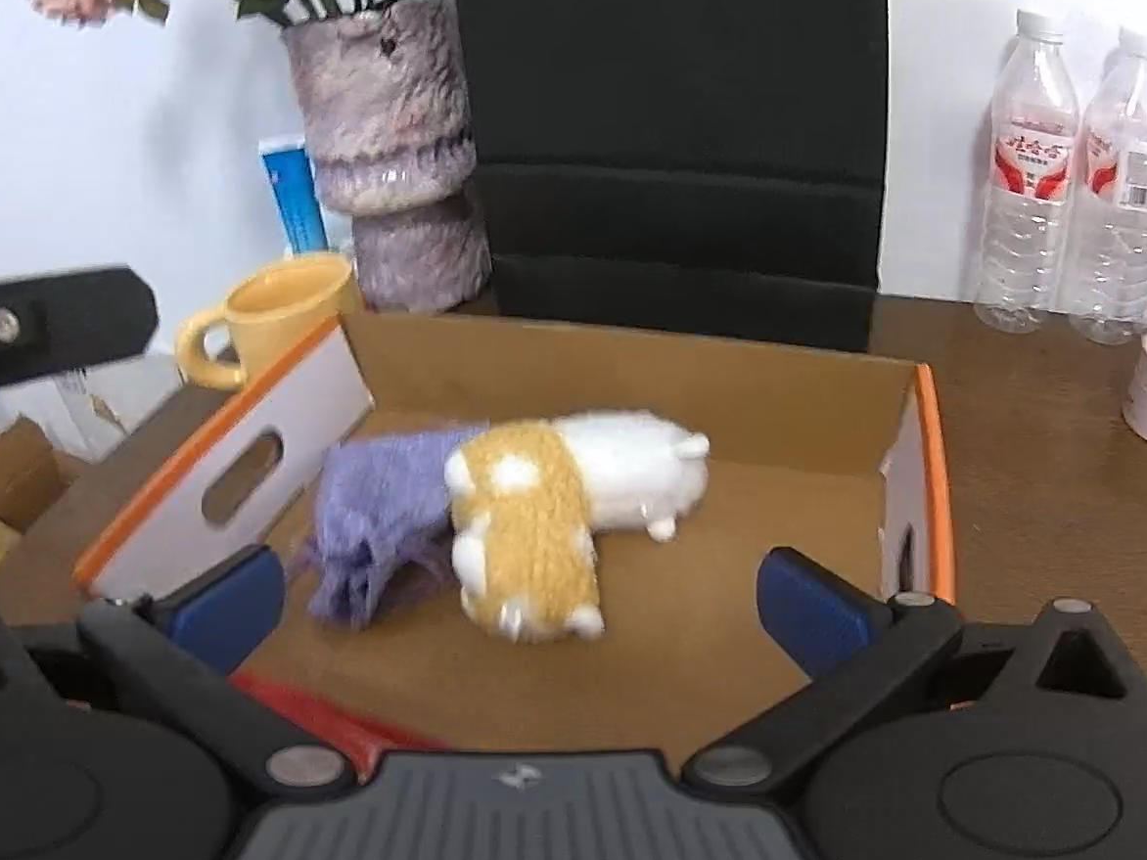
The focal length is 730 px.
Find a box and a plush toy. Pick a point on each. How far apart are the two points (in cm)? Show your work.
Box: at (824, 462), depth: about 35.5 cm
Plush toy: at (520, 497), depth: about 29.8 cm
Gap in the image plane: about 15.8 cm
Depth gap = 35.5 - 29.8 = 5.7 cm
Straight-line distance = sqrt(gap in the image plane^2 + depth gap^2) = sqrt(15.8^2 + 5.7^2) = 16.8 cm
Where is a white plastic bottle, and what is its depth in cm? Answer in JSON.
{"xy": [1031, 109], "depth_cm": 35.7}
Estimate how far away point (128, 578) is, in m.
0.289
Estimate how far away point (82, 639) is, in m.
0.074
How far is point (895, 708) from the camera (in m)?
0.067
